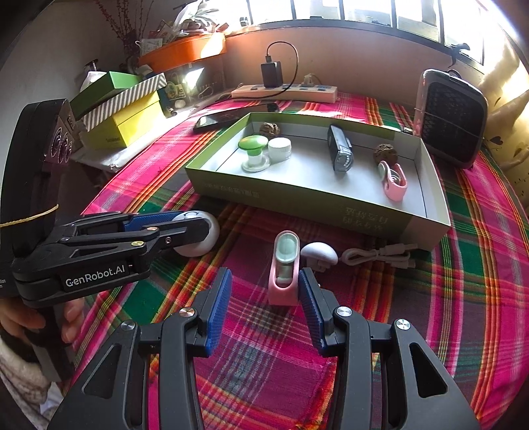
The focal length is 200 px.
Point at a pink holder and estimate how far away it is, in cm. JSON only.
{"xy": [281, 281], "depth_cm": 11.5}
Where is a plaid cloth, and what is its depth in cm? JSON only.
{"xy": [235, 379], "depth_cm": 9.8}
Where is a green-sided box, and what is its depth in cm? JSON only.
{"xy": [304, 187], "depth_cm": 14.3}
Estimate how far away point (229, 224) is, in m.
0.181
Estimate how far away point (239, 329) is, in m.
0.121
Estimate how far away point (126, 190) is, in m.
0.254
